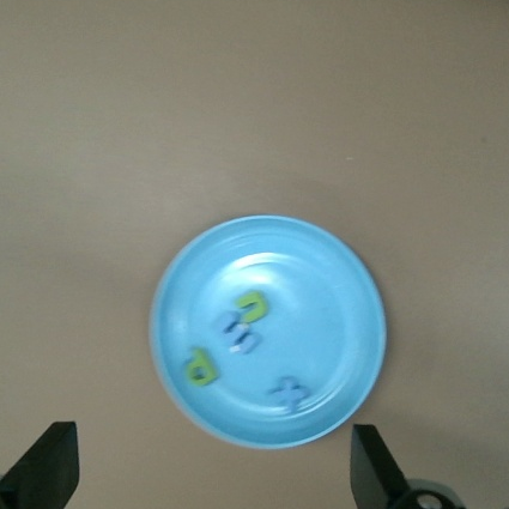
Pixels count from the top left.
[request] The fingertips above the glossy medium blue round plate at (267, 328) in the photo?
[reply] No.
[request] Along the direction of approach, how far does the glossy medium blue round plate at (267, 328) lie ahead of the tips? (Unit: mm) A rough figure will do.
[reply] The glossy medium blue round plate: 252 mm.
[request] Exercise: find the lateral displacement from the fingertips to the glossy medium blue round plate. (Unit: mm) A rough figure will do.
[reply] Probably 32 mm to the right.
